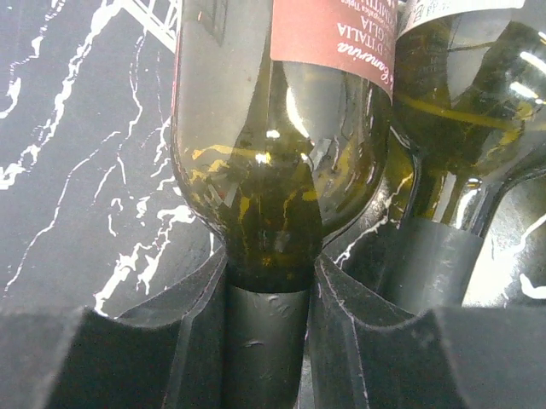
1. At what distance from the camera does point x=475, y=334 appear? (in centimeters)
About 3.2 cm
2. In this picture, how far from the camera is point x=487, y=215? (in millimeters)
About 120 mm
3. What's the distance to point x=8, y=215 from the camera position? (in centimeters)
About 22.1 cm
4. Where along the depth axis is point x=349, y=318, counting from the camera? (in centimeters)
About 6.8 cm
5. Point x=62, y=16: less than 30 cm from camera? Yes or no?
Yes
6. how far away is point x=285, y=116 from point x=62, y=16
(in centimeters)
About 21.4 cm
